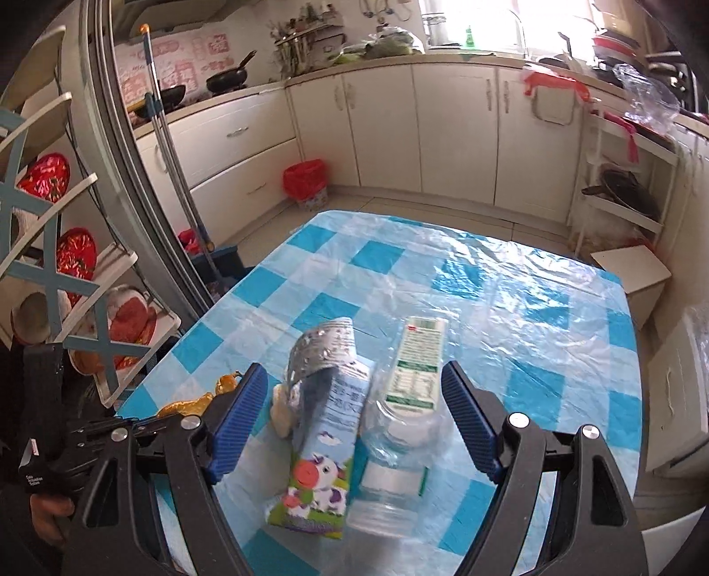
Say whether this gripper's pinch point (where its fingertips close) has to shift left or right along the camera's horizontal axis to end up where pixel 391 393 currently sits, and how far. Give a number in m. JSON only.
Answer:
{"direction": "right", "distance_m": 0.020}

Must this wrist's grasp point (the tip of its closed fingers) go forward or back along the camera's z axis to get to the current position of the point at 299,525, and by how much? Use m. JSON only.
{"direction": "back", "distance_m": 0.023}

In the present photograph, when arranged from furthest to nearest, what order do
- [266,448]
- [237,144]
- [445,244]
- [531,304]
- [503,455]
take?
[237,144], [445,244], [531,304], [266,448], [503,455]

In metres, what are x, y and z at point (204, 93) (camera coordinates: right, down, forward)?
(-0.970, -1.319, 1.187)

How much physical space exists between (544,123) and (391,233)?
961 millimetres

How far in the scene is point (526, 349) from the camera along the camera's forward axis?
21.4 cm

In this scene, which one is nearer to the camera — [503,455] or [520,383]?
[503,455]

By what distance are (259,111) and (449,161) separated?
991 mm

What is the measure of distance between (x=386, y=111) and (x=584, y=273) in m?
1.167

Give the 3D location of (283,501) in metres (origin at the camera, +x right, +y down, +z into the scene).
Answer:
(-0.037, 0.107, 0.111)

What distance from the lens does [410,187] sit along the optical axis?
129.6cm

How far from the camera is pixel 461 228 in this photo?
1131 millimetres

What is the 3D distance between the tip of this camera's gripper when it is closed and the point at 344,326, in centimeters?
5.1

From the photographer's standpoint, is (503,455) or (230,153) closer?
(503,455)

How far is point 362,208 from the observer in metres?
1.384

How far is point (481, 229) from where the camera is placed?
111.0 centimetres

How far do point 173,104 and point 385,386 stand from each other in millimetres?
1535

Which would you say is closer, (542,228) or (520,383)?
(520,383)

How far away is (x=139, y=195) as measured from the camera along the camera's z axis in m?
0.452

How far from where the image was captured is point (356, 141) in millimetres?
1251

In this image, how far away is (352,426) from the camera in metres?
0.143

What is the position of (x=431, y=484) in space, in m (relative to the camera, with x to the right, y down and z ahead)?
(0.053, 0.130, 0.151)

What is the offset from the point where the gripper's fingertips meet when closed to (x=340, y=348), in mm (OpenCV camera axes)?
(-9, -6, 34)

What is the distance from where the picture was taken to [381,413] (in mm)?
145

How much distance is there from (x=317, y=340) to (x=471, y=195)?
123.2 cm

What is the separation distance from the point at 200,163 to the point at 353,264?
1100mm

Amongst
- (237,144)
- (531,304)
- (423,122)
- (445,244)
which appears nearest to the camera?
(531,304)
